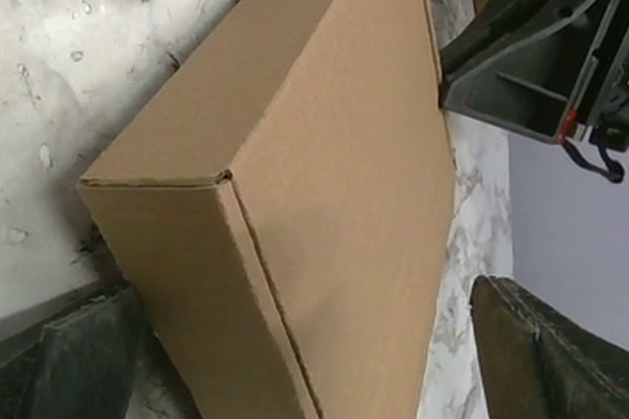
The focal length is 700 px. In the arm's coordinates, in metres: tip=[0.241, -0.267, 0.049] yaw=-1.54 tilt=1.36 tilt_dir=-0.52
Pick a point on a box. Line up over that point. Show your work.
Box: pixel (271, 204)
Going straight down, the gripper lands at: (296, 291)
Error right in the image ≈ -0.013 m
Error up in the image ≈ 0.017 m
Image right, in the arm's axes = (cos(yaw), sin(yaw)) = (cos(-1.54), sin(-1.54)) = (0.031, -1.000)
Image up, in the arm's axes = (-sin(yaw), cos(yaw)) = (1.000, 0.031)
Move = error right * image right + error up * image up = -0.013 * (0.031, -1.000) + 0.017 * (1.000, 0.031) = (0.017, 0.014) m
Goal = tip + move = (0.241, -0.267) + (0.017, 0.014) = (0.258, -0.253) m
Length of the move = sqrt(0.017^2 + 0.014^2) = 0.022 m
Lined up already (within 0.02 m)? 0.022 >= 0.02, so no
